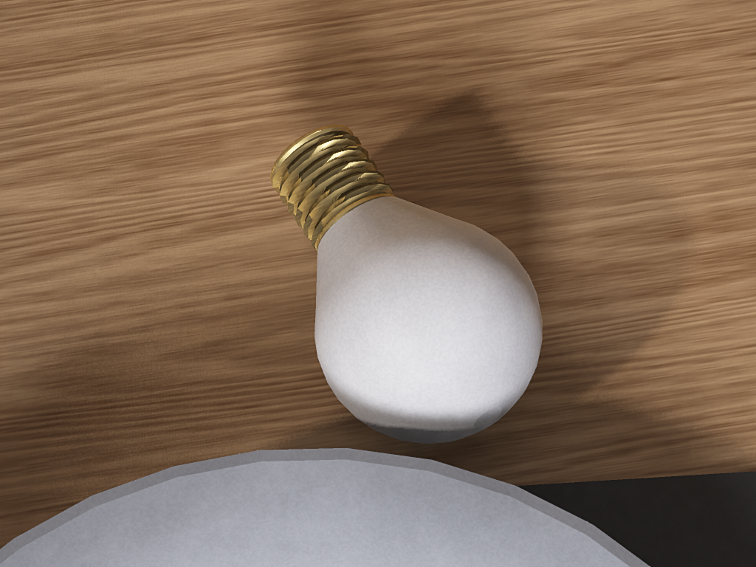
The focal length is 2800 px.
Q: Looking at this photo, what's the depth of the bulb at <407, 298>?
A: approx. 0.678 meters
Q: distance camera the spot at <524, 331>
A: approx. 0.689 meters
Q: I'd like the distance from the camera to the spot at <516, 386>.
A: approx. 0.693 meters
Q: If I'm looking through this camera, how far away is the spot at <177, 514>?
A: approx. 0.676 meters
Q: From where this photo was taken, how far away is the spot at <497, 403>?
A: approx. 0.691 meters
Q: What's the length of the vector from the bulb at <407, 298> to the spot at <316, 190>?
A: approx. 0.050 meters
Q: Checking: how far is the spot at <293, 441> from my camera right now?
A: approx. 0.725 meters
Q: How far does the camera sit from the spot at <327, 229>?
A: approx. 0.710 meters
